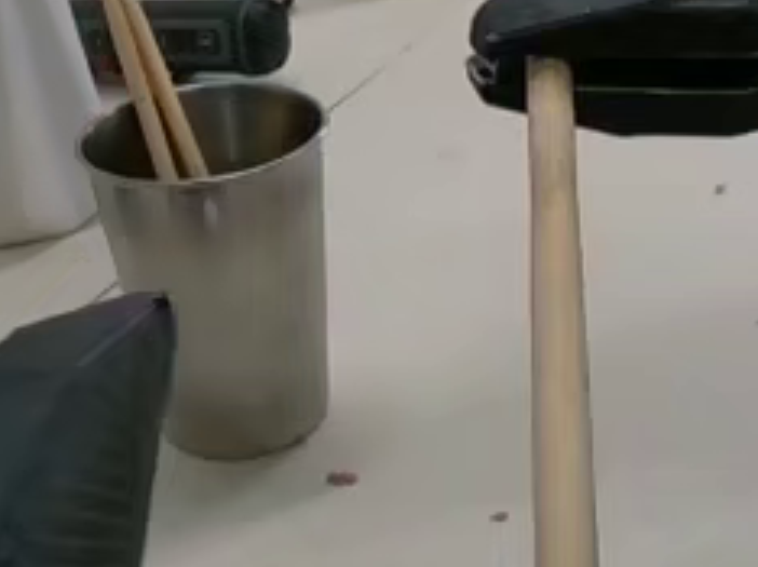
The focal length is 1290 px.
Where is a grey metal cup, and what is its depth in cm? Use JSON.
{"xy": [225, 244], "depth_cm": 32.5}
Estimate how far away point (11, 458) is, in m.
0.072
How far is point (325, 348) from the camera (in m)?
0.357
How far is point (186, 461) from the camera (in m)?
0.352
